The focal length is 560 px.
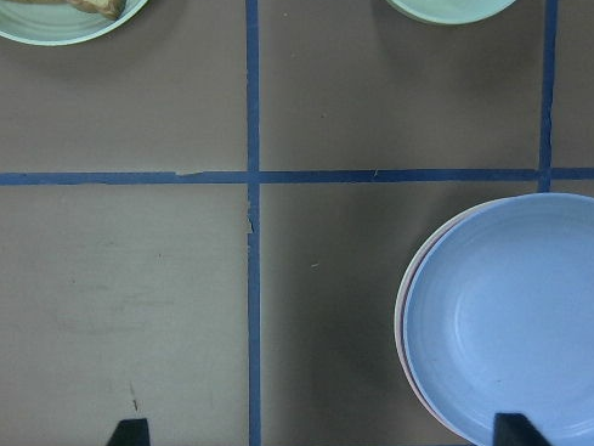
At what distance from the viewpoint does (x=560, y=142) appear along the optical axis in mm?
477

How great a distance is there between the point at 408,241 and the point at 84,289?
27.7 cm

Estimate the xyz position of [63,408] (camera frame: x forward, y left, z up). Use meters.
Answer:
(0.477, 0.201, -0.161)

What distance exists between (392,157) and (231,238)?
0.151 meters

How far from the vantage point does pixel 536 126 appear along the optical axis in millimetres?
475

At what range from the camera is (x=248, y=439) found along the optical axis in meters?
0.488

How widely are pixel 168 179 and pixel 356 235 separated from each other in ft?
0.539

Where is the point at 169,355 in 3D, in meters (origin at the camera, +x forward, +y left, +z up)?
(0.477, 0.109, -0.113)

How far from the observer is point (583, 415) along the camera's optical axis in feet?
1.555

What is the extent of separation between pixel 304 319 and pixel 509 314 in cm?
17.3

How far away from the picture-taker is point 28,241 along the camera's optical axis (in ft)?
1.522

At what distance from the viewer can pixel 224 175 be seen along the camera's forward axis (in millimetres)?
467

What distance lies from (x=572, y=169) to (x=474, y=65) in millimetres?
121

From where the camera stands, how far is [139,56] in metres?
0.456

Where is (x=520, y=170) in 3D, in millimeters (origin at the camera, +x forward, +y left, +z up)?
(478, -186, 44)

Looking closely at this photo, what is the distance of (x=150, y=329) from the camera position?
47.4 cm

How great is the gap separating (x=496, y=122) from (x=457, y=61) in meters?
0.060

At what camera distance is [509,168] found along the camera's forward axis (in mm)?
477
